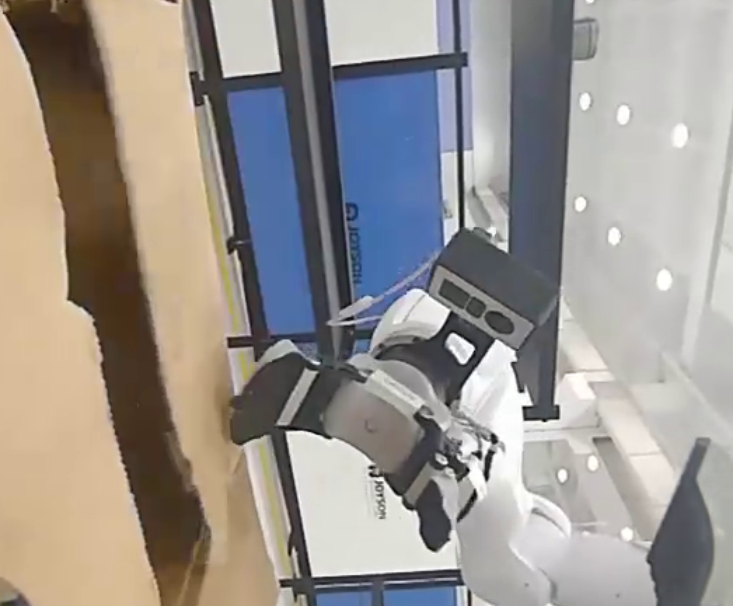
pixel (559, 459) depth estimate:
600 centimetres
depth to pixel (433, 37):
301 centimetres
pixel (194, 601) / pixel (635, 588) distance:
44 centimetres
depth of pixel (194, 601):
27 centimetres
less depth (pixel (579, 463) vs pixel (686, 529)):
pixel (686, 529)
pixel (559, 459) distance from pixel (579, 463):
18 centimetres
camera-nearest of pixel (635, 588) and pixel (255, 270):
pixel (635, 588)
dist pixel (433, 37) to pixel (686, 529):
314 centimetres
